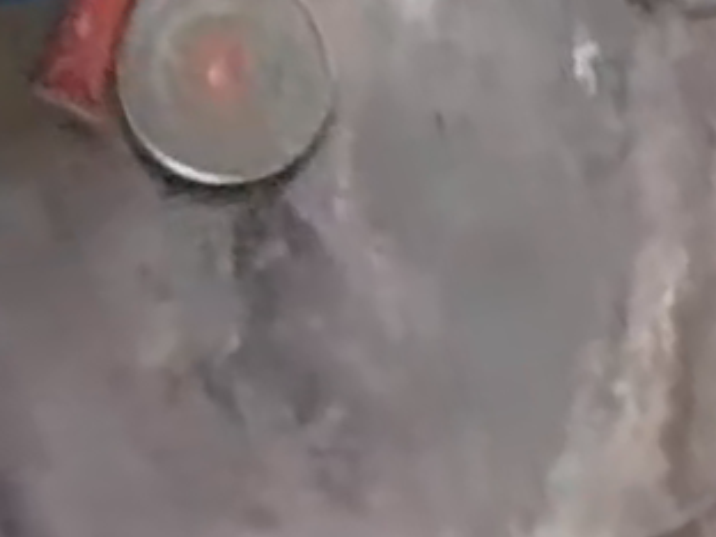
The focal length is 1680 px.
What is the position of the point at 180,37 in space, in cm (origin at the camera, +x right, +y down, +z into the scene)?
(-12.3, -16.0, 116.3)

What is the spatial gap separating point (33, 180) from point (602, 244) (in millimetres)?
405

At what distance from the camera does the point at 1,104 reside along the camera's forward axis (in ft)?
3.86

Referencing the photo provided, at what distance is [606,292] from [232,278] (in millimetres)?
264

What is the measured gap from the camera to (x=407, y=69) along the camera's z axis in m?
1.15

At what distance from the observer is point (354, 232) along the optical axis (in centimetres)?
118.5

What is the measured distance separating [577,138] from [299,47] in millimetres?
203

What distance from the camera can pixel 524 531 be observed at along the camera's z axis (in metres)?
1.20

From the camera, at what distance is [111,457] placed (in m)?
1.24

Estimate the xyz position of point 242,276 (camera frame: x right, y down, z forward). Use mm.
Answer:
(-82, 5, 1193)

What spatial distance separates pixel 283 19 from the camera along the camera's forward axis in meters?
1.15

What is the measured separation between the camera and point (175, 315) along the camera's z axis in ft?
3.96

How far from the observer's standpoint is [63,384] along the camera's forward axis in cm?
123.6

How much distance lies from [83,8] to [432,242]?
0.958ft

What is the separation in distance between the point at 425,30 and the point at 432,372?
0.24 metres

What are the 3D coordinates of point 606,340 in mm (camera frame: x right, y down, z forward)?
(176, 51, 1188)

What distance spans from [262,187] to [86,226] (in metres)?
0.13

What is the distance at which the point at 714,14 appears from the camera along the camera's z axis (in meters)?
1.13
